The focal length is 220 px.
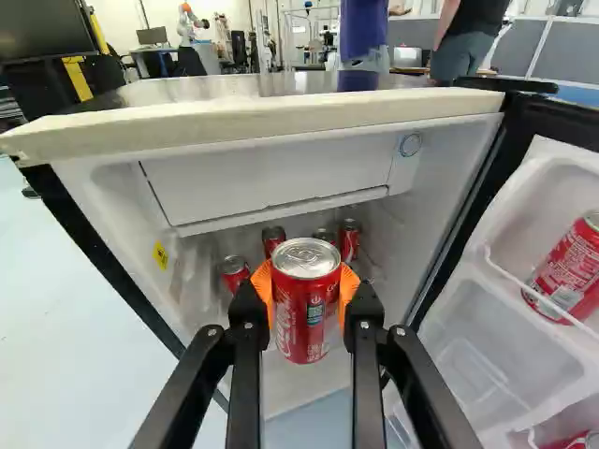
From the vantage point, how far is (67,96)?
8.886ft

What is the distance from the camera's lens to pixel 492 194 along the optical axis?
279 mm

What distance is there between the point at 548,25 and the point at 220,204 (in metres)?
3.588

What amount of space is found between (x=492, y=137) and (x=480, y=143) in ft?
0.042

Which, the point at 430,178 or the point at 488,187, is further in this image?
the point at 430,178

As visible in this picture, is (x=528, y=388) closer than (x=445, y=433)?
No

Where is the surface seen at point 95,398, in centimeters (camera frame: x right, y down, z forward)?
(-63.8, 49.4, 64.8)

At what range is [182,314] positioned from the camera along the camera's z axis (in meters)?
0.304

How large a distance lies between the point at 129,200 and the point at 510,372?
0.471 m

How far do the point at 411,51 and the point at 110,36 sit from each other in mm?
5830

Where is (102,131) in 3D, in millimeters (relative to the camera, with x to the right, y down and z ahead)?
(-139, -70, 148)

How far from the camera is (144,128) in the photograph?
6.12 inches

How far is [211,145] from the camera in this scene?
175 mm

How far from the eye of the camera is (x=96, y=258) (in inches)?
8.14

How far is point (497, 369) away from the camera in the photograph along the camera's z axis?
27.5 cm

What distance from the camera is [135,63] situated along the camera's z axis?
492.4cm

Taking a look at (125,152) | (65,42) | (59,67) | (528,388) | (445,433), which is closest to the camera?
(445,433)
